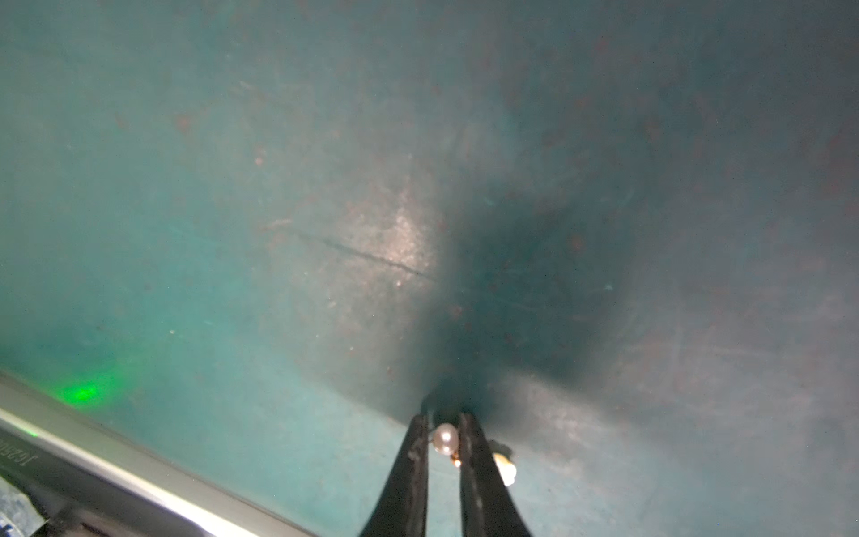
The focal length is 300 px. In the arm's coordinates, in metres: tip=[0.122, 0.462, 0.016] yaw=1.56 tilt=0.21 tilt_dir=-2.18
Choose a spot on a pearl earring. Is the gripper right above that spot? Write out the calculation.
Pearl earring: pixel (444, 439)
Spot straight below the gripper: (435, 435)
Gap right in the image ≈ 0.003 m
Gap up in the image ≈ 0.002 m
Image right, in the arm's axes = (cos(yaw), sin(yaw)) = (cos(1.56), sin(1.56)) = (0.011, 1.000)
Image up, in the arm's axes = (-sin(yaw), cos(yaw)) = (-1.000, 0.011)
Move = gap right × image right + gap up × image up = 0.003 × (0.011, 1.000) + 0.002 × (-1.000, 0.011) = (-0.002, 0.003) m
Target = tip + move = (0.122, 0.462) + (-0.002, 0.003) = (0.120, 0.465) m
Length of the move = √((-0.002)² + 0.003²) = 0.004 m
Lined up (within 0.02 m)? 0.004 < 0.02, so yes
